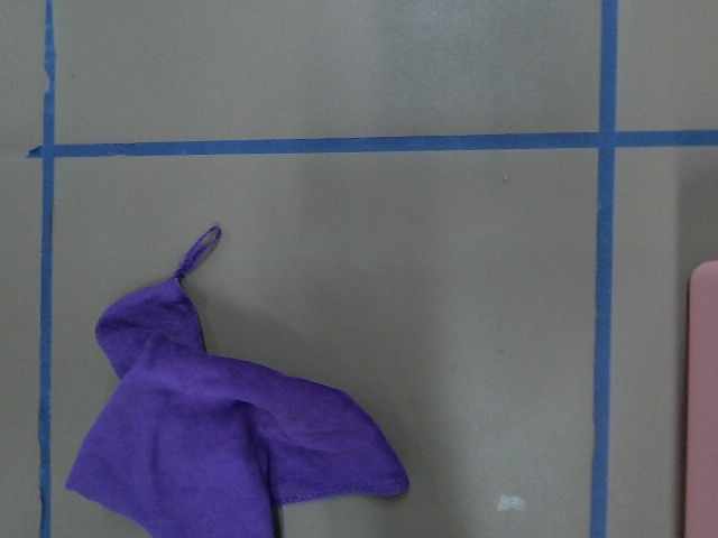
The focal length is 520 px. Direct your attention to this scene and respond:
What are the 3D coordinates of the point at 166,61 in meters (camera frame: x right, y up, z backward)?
(-0.142, 0.152, -0.380)

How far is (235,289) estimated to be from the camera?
375mm

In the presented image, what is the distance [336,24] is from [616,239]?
236mm

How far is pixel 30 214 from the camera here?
40.1cm

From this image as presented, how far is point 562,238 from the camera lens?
335 mm

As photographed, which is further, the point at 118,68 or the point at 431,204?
the point at 118,68

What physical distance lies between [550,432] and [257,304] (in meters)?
0.216

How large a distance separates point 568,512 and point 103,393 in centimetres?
34.1

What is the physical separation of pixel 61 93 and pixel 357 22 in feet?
0.763

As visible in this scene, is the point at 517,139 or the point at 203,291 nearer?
the point at 517,139

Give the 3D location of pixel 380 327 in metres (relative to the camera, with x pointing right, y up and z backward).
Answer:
(0.014, -0.042, -0.357)

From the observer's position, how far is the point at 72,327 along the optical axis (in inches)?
15.64

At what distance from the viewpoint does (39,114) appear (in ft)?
1.308

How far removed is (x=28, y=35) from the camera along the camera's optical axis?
0.399 m

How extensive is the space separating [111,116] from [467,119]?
262 millimetres

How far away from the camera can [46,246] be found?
0.400 meters

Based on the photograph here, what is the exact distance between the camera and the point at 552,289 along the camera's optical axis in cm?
33.7

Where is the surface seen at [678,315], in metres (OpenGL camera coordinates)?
(0.199, -0.030, -0.324)

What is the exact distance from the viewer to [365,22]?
1.166 feet

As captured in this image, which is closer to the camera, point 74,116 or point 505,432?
point 505,432

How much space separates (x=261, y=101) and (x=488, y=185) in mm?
169
